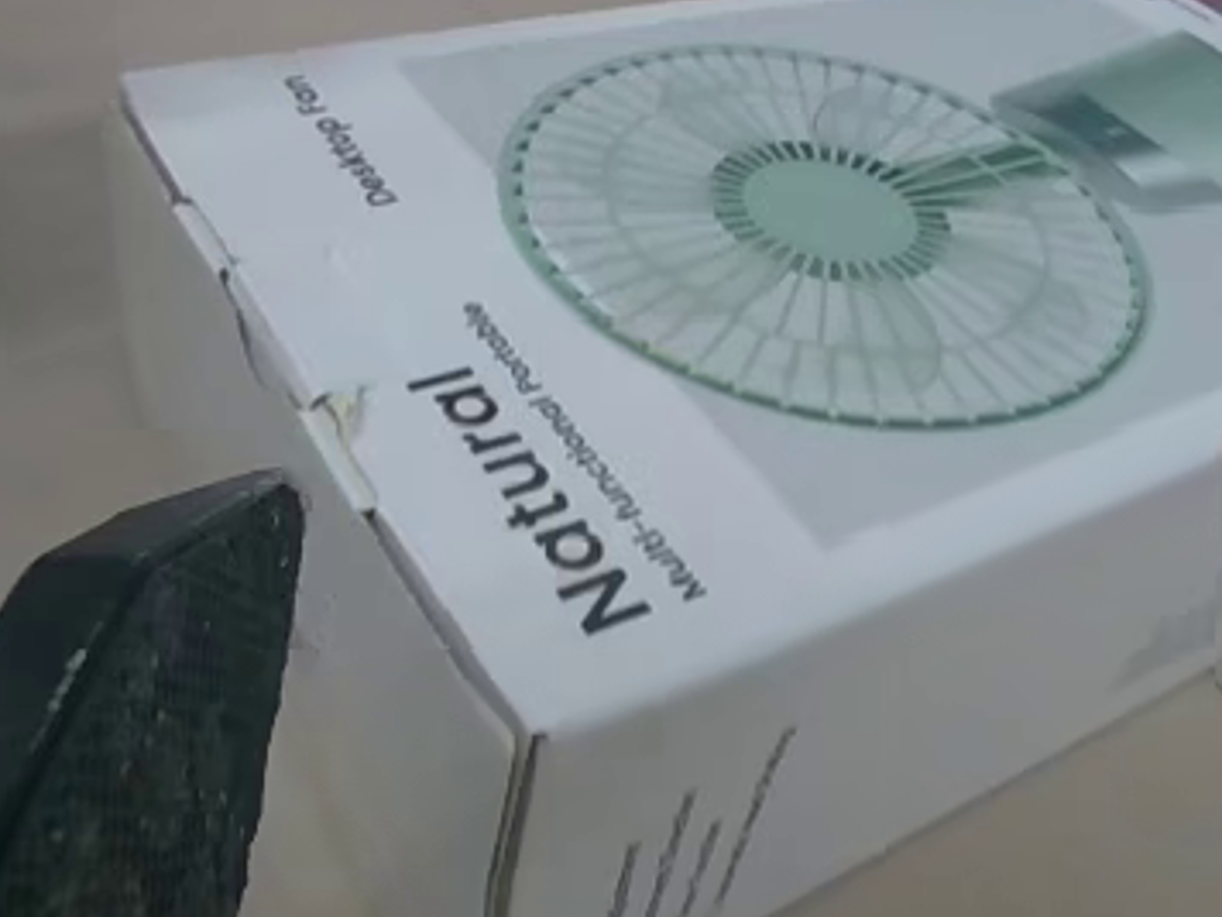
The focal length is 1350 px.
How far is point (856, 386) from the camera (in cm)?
19.5
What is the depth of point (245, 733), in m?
0.088
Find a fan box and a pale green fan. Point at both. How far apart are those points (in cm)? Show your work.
Fan box: at (760, 382), depth ≈ 19.1 cm
Pale green fan: at (815, 235), depth ≈ 22.5 cm
Gap in the image plane ≈ 2.7 cm
Depth gap = 22.5 - 19.1 = 3.4 cm
Total distance = sqrt(gap in the image plane^2 + depth gap^2) = sqrt(2.7^2 + 3.4^2) = 4.3 cm
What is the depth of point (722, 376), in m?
0.190
